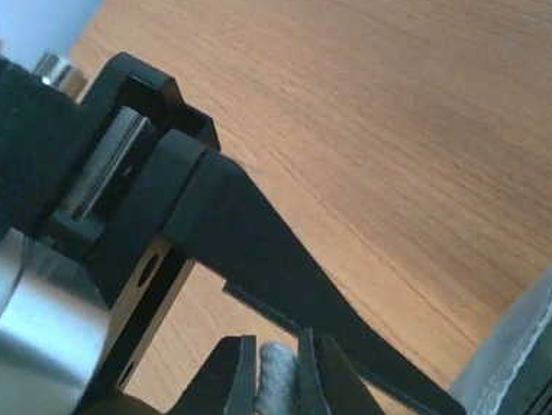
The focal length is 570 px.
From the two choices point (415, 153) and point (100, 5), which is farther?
point (100, 5)

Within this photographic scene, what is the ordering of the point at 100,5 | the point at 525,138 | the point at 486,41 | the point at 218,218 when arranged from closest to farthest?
the point at 218,218 < the point at 525,138 < the point at 486,41 < the point at 100,5

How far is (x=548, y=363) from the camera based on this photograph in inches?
7.22

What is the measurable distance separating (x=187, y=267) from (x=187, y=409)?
0.091 m

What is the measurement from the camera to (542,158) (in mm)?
221

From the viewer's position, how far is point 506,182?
0.228 meters

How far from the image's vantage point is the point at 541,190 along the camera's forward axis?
0.218 m

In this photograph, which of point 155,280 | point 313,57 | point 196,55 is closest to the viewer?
point 155,280

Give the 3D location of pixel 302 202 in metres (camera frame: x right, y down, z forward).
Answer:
(0.013, -0.003, 0.293)

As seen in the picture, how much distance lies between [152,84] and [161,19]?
1.218 feet

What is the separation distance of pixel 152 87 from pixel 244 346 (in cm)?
5.5

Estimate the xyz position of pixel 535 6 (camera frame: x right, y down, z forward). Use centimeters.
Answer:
(11.4, -8.8, 24.3)

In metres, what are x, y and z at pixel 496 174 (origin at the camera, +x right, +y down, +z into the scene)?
(0.090, -0.013, 0.232)

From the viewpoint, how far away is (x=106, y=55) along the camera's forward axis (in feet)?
1.619

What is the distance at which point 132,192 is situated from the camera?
0.107 m

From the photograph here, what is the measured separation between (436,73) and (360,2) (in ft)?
0.251

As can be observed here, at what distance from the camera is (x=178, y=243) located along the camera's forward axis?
0.347 ft

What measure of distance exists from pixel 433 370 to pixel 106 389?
0.131 metres

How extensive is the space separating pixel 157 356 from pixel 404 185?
0.552 feet

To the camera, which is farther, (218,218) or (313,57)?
(313,57)

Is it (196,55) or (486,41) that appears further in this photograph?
(196,55)

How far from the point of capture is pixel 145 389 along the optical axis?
0.319m

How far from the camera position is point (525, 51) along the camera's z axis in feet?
0.787
